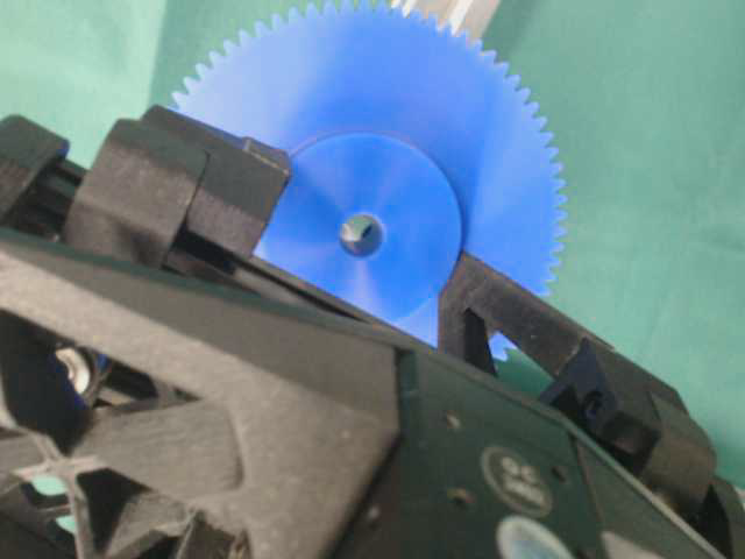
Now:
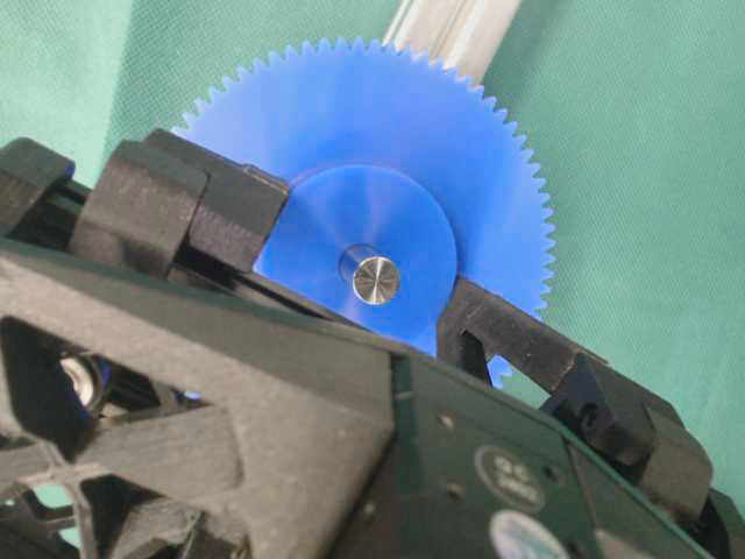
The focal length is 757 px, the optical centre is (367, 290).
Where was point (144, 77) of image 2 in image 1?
[180, 56]
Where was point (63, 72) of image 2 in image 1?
[107, 53]
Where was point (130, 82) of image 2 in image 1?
[167, 60]
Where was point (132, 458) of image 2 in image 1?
moved
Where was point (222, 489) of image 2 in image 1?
moved
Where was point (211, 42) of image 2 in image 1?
[237, 24]
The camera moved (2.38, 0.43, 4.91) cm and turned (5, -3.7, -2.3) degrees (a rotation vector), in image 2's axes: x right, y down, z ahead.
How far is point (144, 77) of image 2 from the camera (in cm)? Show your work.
In image 1: (180, 56)
Lens distortion: small
Corrected for the turn = (180, 56) rotated by (-5, 3.7, 2.3) degrees = (243, 123)
Parallax in x = 243 - 144 = 99 px
Pixels from centre = 243 - 367 = -124 px
Depth = (focal length · move right - pixels from centre · move ahead) / parallax = (757 · 2.38 - (-124) · 4.91) / 99 = (1801.66 - (-608.84)) / 99 = 2410.5 / 99 = 24.3 cm
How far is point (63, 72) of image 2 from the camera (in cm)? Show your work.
In image 1: (107, 53)
Lens distortion: small
Corrected for the turn = (107, 53) rotated by (-5, 3.7, 2.3) degrees = (174, 119)
Parallax in x = 174 - 63 = 111 px
Pixels from centre = 174 - 367 = -193 px
Depth = (focal length · move right - pixels from centre · move ahead) / parallax = (757 · 2.38 - (-193) · 4.91) / 111 = (1801.66 - (-947.63)) / 111 = 2749.29 / 111 = 24.8 cm
